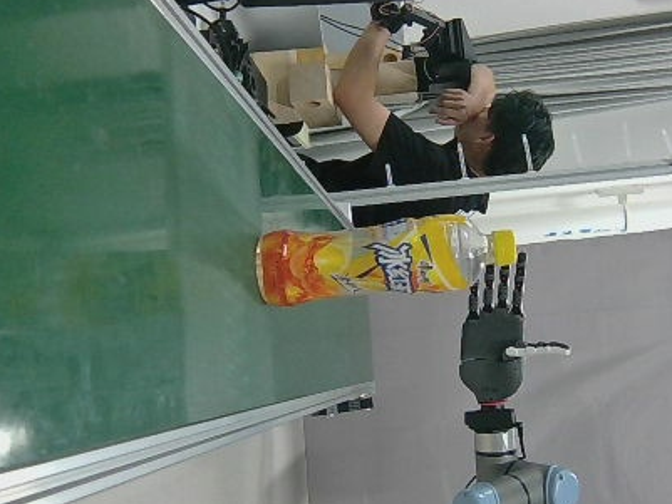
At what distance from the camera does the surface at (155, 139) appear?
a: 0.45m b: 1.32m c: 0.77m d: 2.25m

a: 0.45m

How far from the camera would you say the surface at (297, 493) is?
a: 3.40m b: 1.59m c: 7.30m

b: 1.59m

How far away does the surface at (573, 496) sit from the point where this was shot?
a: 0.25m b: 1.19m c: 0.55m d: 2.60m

b: 1.19m

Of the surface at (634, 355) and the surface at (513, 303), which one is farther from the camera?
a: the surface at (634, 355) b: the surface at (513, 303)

a: the surface at (634, 355)

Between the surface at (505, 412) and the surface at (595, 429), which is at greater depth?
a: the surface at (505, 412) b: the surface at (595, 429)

b: the surface at (595, 429)

